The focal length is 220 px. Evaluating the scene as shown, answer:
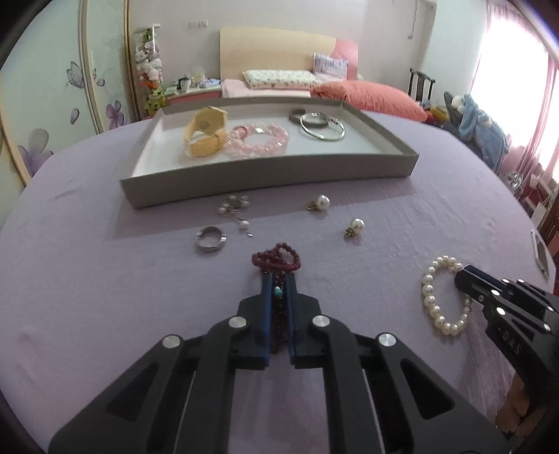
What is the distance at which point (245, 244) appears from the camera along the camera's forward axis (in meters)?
0.155

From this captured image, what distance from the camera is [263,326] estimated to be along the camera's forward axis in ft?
0.254

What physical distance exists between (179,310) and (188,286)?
1.8 cm

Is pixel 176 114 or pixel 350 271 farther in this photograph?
pixel 176 114

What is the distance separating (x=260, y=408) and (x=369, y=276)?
114 mm

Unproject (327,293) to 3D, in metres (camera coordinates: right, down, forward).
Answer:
(0.032, 0.043, 0.135)

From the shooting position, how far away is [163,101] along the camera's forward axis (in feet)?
4.815

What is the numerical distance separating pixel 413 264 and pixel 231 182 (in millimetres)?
171

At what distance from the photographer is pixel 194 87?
1485 millimetres

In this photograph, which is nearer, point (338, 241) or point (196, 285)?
point (196, 285)

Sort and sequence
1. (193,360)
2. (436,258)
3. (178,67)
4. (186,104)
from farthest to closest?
(178,67), (186,104), (436,258), (193,360)

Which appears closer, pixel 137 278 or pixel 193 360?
pixel 193 360

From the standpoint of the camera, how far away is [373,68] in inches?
75.41

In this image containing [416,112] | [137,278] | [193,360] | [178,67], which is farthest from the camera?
[178,67]

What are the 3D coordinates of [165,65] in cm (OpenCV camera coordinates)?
(-106.4, -152.3, 136.2)

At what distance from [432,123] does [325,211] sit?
243.9 cm

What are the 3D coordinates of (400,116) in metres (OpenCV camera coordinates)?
(0.783, -0.715, 1.077)

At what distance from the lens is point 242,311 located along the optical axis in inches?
3.46

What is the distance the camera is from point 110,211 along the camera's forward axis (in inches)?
6.50

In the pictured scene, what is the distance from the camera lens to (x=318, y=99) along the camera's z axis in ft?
1.092

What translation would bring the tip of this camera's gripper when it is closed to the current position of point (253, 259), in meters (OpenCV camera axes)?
(-0.017, -0.014, 0.013)

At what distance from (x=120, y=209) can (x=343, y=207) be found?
0.216 m

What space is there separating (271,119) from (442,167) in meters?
0.310

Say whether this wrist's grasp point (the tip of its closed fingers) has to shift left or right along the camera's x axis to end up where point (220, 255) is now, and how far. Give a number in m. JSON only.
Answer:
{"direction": "left", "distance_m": 0.041}

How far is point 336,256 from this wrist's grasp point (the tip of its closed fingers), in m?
0.051

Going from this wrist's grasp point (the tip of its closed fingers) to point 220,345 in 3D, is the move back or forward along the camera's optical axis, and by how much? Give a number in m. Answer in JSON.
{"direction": "back", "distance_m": 0.067}

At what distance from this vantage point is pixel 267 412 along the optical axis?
8.3cm
